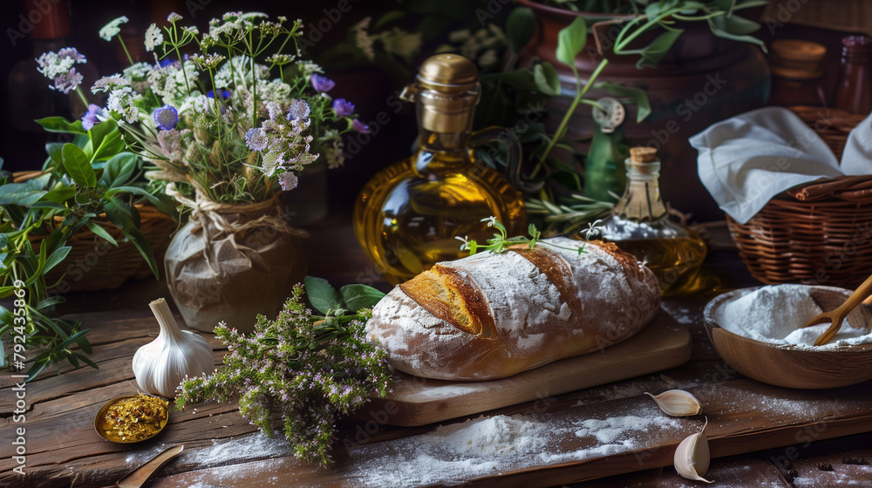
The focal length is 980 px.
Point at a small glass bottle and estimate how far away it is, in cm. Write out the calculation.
Position in the image: (438, 179)
Edge pixels: (403, 281), (476, 68)
Apparent size = sqrt((476 - 403)**2 + (281 - 68)**2) = 225 px
Physical size ~ 20.7 cm
Distance = focal length * physical size / apparent size = 980 * 20.7 / 225 = 90.2 cm
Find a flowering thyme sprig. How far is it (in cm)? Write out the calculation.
Position in the image: (299, 372)
Edge pixels: (175, 400), (384, 351)
Apparent size = sqrt((384 - 175)**2 + (400 - 351)**2) = 215 px
Physical size ~ 16.0 cm
Distance = focal length * physical size / apparent size = 980 * 16.0 / 215 = 72.9 cm
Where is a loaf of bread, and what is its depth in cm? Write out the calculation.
Position in the image: (513, 311)
Edge pixels: (369, 335), (657, 282)
Apparent size = sqrt((657 - 369)**2 + (335 - 282)**2) = 293 px
Physical size ~ 23.2 cm
Distance = focal length * physical size / apparent size = 980 * 23.2 / 293 = 77.6 cm
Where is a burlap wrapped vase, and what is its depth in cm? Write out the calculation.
Position in the image: (232, 261)
Edge pixels: (171, 293), (300, 230)
Apparent size = sqrt((300 - 171)**2 + (293 - 230)**2) = 144 px
Physical size ~ 12.2 cm
Distance = focal length * physical size / apparent size = 980 * 12.2 / 144 = 83.0 cm
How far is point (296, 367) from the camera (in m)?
0.732
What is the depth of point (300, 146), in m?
0.777
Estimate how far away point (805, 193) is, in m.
0.868
